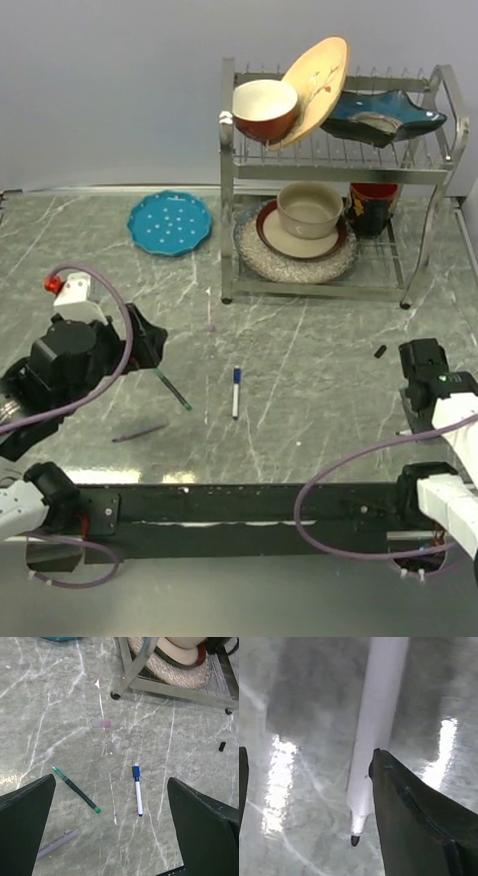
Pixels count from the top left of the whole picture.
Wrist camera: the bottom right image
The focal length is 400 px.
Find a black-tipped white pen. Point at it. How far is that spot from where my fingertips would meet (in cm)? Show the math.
Where the fingertips would meet: pixel (308, 761), depth ~ 14.9 cm
Black-tipped white pen: pixel (381, 694), depth ~ 14.4 cm
Ahead = object depth - fingertip depth = 14.4 - 14.9 = -0.5 cm
Right of the fingertips ~ 2.6 cm
Down from the fingertips ~ -2.5 cm
Straight-line distance = sqrt(ahead**2 + right**2 + down**2) = sqrt((-0.5)**2 + 2.6**2 + (-2.5)**2) = 3.6 cm
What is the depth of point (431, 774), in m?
0.161
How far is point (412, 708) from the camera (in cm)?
15.3
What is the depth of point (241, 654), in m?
0.158
